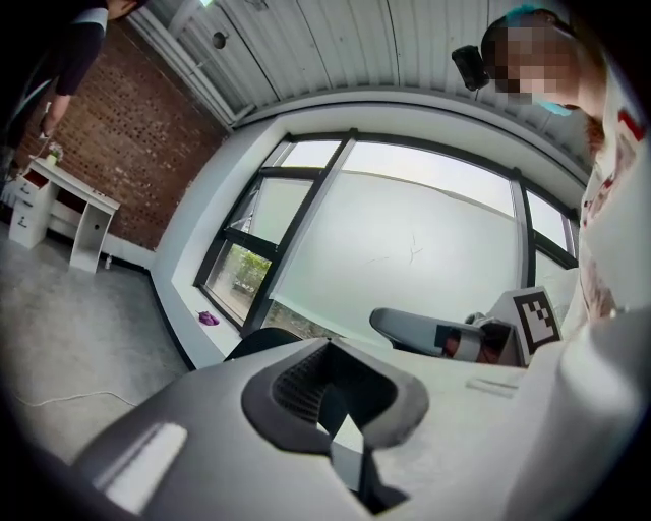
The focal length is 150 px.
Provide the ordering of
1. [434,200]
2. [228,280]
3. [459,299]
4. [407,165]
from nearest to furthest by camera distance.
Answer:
[459,299] → [434,200] → [407,165] → [228,280]

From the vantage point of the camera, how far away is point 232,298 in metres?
1.313

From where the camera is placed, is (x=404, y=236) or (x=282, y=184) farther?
(x=282, y=184)

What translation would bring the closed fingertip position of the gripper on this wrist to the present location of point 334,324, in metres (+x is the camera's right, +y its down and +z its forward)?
(0.035, 0.322, 0.809)

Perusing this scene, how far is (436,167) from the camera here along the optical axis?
0.985 meters

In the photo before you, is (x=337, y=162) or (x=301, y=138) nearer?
(x=337, y=162)

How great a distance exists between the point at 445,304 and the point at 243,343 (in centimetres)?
102.7

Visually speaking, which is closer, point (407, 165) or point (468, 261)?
point (468, 261)

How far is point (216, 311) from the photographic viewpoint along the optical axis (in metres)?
1.075

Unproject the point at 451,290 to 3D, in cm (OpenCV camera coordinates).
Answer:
(73.2, 15.7, 75.9)

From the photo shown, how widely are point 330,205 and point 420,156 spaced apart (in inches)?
36.70

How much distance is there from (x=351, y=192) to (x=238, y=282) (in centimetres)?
129.1

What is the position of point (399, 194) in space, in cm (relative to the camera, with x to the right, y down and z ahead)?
(52.7, -50.8, 101.2)

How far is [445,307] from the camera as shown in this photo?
0.747 m

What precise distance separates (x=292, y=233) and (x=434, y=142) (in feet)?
4.905

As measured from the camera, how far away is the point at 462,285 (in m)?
0.742

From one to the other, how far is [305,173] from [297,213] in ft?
1.571

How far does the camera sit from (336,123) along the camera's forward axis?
1.253m

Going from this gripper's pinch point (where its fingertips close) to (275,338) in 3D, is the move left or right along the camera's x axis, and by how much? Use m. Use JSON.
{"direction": "left", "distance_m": 0.193}

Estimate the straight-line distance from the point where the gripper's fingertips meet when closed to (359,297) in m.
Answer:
0.843

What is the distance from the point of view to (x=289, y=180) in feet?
4.701

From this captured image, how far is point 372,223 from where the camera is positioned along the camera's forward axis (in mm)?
1016

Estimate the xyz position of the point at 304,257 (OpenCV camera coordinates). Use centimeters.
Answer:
(-16.4, -4.3, 110.3)

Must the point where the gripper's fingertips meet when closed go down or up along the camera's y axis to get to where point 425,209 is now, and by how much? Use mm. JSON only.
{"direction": "up", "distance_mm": 435}

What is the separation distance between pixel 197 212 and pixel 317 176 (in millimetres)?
1206

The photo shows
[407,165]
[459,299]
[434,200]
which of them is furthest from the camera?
[407,165]

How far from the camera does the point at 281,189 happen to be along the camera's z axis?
4.782 ft
